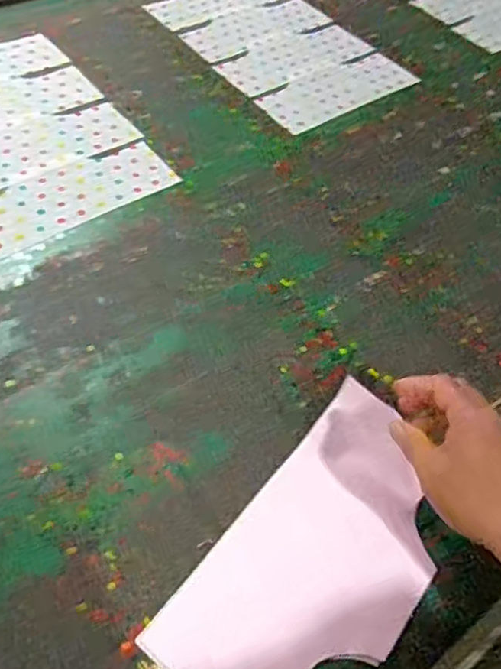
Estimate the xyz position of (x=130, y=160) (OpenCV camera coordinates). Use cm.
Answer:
(-17.6, -25.7, 89.7)

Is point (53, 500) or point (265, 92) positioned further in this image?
point (265, 92)

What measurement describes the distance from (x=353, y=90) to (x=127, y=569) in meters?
0.866

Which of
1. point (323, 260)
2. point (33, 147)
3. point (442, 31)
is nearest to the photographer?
point (323, 260)

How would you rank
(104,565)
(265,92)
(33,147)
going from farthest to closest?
(265,92)
(33,147)
(104,565)

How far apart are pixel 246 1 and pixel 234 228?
27.00 inches

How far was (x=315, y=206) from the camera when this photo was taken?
86.0 cm

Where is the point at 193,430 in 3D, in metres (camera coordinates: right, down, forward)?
(-0.057, 0.096, 0.616)

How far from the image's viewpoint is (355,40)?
118.3 cm

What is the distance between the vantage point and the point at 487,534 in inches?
16.85

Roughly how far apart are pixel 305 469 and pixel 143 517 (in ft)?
0.520

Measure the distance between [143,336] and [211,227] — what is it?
214 mm

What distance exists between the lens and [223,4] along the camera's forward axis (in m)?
1.238

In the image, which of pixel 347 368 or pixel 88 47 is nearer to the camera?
pixel 347 368

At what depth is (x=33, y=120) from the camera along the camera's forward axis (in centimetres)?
95.0

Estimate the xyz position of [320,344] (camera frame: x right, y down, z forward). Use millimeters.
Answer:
(81, 11, 705)

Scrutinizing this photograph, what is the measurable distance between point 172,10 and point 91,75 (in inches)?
11.68

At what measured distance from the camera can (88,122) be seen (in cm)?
95.0

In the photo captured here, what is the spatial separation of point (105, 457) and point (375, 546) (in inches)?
10.63

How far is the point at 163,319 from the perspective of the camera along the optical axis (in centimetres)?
70.8

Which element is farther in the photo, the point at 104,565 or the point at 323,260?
the point at 323,260

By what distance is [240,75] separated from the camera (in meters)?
1.066

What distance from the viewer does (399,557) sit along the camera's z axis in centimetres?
55.6
